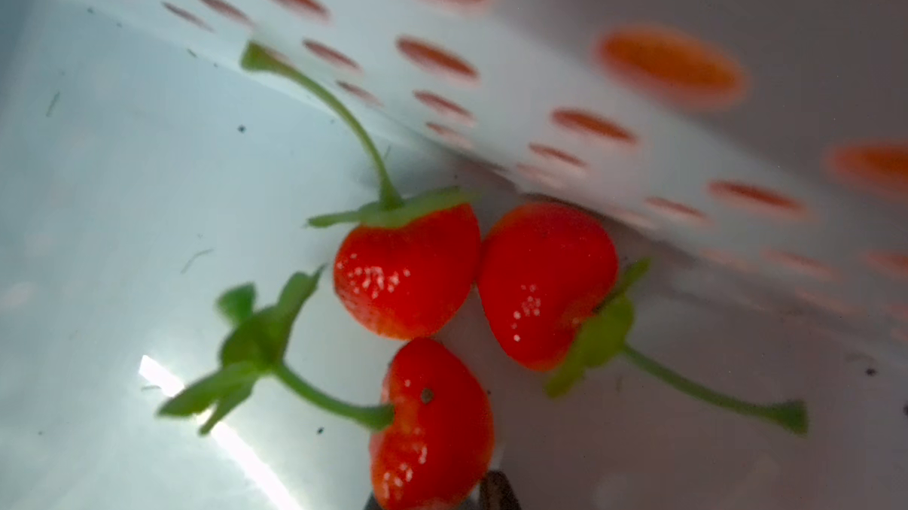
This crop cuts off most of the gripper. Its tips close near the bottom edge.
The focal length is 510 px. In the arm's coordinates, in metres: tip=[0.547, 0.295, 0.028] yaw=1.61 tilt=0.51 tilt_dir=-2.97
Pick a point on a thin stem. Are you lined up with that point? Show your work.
Thin stem: pixel (375, 416)
Spot straight below the gripper: (449, 500)
Error right in the picture ≈ -0.011 m
Error up in the picture ≈ 0.019 m
Picture right, in the arm's axes = (cos(yaw), sin(yaw)) = (cos(1.61), sin(1.61)) = (-0.039, 0.999)
Picture up, in the arm's axes = (-sin(yaw), cos(yaw)) = (-0.999, -0.039)
Move = error right * picture right + error up * picture up = -0.011 * (-0.039, 0.999) + 0.019 * (-0.999, -0.039) = (-0.019, -0.012) m
Goal = tip + move = (0.547, 0.295) + (-0.019, -0.012) = (0.528, 0.283) m
Distance to move = sqrt((-0.019)^2 + (-0.012)^2) = 0.022 m
Lined up (within 0.02 m)? 0.022 >= 0.02, so no
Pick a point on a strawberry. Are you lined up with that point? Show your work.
Strawberry: pixel (556, 287)
Spot straight below the gripper: (449, 500)
Error right in the picture ≈ 0.019 m
Error up in the picture ≈ 0.040 m
Picture right, in the arm's axes = (cos(yaw), sin(yaw)) = (cos(1.61), sin(1.61)) = (-0.039, 0.999)
Picture up, in the arm's axes = (-sin(yaw), cos(yaw)) = (-0.999, -0.039)
Move = error right * picture right + error up * picture up = 0.019 * (-0.039, 0.999) + 0.040 * (-0.999, -0.039) = (-0.041, 0.017) m
Goal = tip + move = (0.547, 0.295) + (-0.041, 0.017) = (0.506, 0.312) m
Distance to move = sqrt((-0.041)^2 + 0.017^2) = 0.044 m
Lined up (within 0.02 m)? 0.044 >= 0.02, so no
